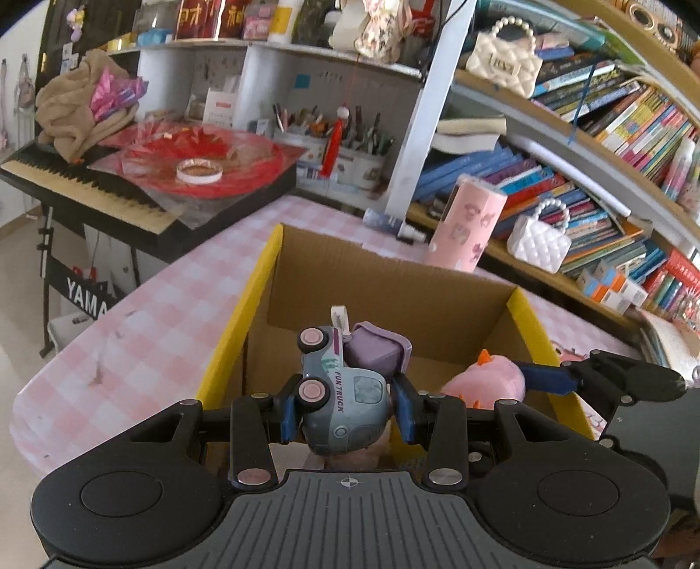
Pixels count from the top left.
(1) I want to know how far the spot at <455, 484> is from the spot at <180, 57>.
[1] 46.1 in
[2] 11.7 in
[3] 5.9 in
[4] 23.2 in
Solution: [1]
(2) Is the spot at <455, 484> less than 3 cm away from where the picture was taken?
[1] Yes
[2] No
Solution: [2]
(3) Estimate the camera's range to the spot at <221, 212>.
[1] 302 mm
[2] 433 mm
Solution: [2]
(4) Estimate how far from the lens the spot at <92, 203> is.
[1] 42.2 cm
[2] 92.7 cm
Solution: [1]
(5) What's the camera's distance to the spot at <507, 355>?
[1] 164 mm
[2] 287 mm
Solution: [2]
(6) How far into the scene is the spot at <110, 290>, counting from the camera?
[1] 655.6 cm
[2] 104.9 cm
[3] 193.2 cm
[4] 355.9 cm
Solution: [2]
